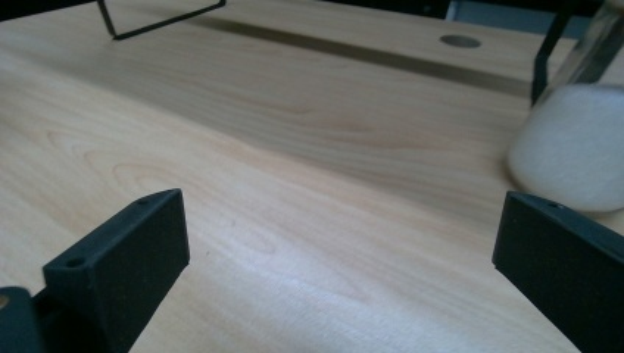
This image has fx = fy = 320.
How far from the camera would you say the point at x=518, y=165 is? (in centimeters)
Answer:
24.5 centimeters
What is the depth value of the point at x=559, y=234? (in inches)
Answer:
2.9 inches
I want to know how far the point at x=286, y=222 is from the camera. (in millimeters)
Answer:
224 millimeters
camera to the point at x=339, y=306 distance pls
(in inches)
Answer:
7.0 inches
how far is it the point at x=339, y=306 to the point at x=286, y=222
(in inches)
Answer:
2.7 inches
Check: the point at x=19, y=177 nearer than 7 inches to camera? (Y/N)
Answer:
N
